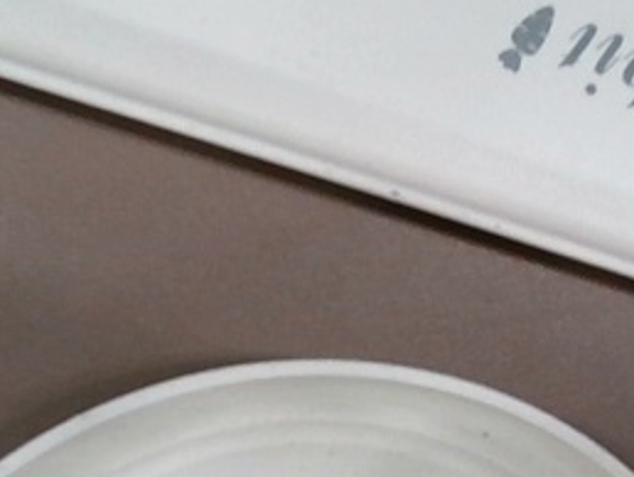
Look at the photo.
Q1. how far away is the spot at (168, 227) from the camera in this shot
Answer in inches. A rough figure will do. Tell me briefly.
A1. About 8 in.

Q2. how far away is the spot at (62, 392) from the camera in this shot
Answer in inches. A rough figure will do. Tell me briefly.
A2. About 8 in.

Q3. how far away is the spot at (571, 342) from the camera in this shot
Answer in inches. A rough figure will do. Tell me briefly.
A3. About 8 in.

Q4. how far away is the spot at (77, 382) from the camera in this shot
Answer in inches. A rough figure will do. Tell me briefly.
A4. About 8 in.

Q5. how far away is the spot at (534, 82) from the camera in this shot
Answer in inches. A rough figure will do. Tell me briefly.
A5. About 8 in.

